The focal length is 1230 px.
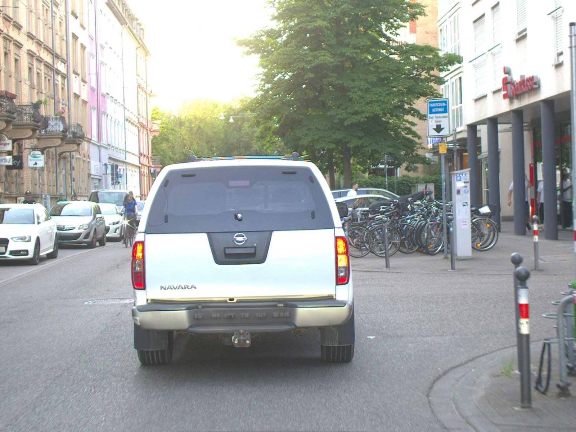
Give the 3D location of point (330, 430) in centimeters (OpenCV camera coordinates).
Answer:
(28, 138, 799)

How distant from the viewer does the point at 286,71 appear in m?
52.4

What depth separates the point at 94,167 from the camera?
71627 millimetres

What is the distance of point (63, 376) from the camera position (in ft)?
33.8

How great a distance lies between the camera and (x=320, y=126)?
43.7 m

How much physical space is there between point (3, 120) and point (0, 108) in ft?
6.74

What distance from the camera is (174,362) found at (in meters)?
10.2

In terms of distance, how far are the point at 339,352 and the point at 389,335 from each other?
2.76 metres

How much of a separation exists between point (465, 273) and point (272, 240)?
41.5 feet

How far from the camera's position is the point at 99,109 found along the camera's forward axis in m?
76.0

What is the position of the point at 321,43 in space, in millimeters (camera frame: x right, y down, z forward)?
(1189, -6035, 43369)

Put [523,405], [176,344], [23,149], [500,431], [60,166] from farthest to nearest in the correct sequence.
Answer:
[60,166], [23,149], [176,344], [523,405], [500,431]

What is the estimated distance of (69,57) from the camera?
64.3m

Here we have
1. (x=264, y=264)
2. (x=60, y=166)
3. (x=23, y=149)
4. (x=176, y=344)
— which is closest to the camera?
(x=264, y=264)

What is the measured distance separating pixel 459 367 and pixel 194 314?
8.50ft

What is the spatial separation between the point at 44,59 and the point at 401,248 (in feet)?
108

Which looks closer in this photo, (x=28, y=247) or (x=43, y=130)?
(x=28, y=247)

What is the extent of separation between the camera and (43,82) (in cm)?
5647

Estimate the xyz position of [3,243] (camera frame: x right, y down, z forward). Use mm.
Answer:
(-6442, 623, 27847)

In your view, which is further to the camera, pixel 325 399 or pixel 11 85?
pixel 11 85

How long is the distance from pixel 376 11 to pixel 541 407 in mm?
35501

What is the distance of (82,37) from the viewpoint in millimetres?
68362

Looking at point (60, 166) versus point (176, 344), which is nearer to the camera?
point (176, 344)
